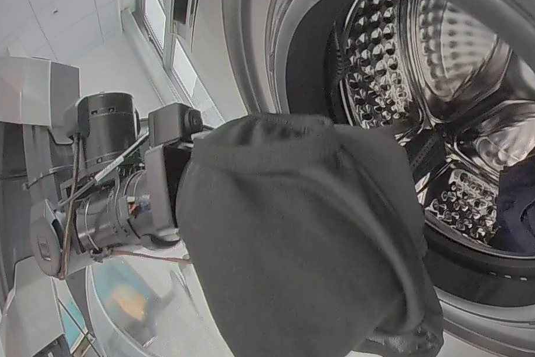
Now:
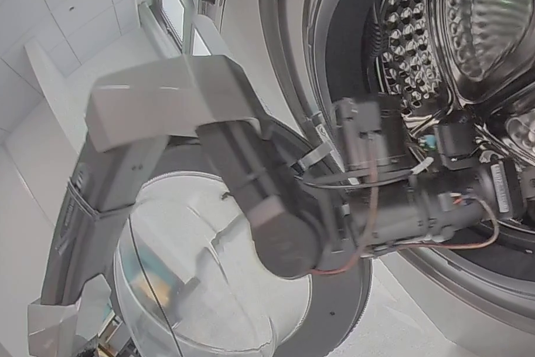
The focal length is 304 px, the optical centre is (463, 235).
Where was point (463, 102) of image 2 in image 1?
[433, 121]
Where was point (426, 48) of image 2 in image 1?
[397, 67]
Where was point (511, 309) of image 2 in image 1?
[475, 330]
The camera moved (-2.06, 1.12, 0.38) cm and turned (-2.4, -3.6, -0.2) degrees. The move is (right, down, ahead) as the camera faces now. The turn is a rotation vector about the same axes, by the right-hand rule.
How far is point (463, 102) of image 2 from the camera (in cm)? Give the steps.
Same point in image 1: (433, 121)
Lens distortion: too large to triangulate
Depth ≈ 54.6 cm
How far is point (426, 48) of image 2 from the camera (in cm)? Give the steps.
Same point in image 1: (397, 67)
Lens distortion: too large to triangulate
Depth ≈ 49.0 cm
